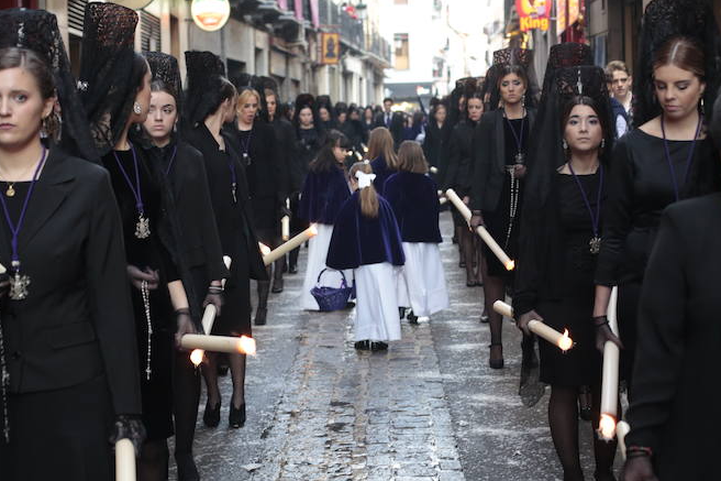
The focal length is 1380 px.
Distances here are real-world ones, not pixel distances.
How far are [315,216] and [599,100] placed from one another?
7.29 metres

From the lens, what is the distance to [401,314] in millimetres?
12351

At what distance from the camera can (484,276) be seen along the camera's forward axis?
414 inches

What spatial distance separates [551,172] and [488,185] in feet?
12.4

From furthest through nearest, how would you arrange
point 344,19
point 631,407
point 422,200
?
point 344,19 → point 422,200 → point 631,407

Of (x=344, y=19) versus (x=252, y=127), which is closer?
(x=252, y=127)

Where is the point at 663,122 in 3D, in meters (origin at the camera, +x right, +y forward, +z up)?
(1.15, 5.25, 0.45)

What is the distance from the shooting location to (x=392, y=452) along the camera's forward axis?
7.32 metres

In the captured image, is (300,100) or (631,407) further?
(300,100)

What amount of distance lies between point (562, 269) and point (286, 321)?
20.8ft

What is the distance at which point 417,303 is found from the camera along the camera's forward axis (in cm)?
1201

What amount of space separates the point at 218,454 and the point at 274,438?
0.45 metres

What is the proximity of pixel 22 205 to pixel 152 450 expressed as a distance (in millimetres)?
1569

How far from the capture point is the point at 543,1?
92.8 feet

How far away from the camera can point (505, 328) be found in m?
11.7

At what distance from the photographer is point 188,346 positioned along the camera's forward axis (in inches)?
192

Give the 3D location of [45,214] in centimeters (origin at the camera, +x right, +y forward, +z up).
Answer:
(-87, 384, 7)

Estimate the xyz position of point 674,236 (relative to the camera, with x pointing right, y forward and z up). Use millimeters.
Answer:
(809, 3563, 11)

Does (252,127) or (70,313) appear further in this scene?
(252,127)

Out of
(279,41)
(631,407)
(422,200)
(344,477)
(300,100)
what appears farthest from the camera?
(279,41)

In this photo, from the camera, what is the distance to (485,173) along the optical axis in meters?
10.2

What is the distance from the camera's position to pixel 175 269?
17.1ft

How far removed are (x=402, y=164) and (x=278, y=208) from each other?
1.66 metres
